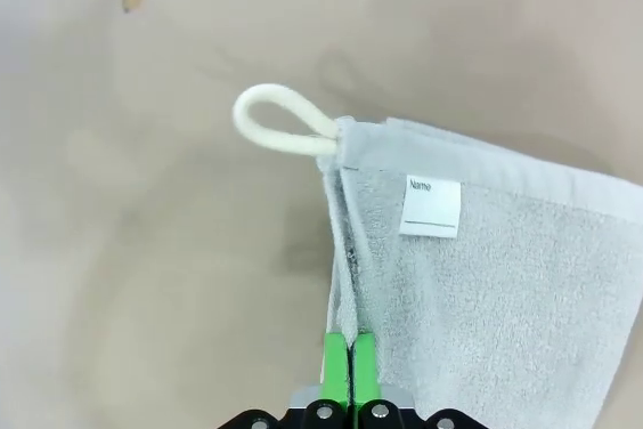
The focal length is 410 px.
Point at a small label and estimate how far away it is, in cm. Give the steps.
Pixel: (431, 207)
Endpoints: (428, 236), (435, 179)
Size in the image = √((435 - 428)² + (236 - 179)²) = 57 px
Physical size ≈ 2.4 cm
Depth = focal length · physical size / size in the image = 410 · 2.4 / 57 = 17.3 cm
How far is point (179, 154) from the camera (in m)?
0.205
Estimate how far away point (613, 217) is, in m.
0.175
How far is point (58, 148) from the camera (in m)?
0.209
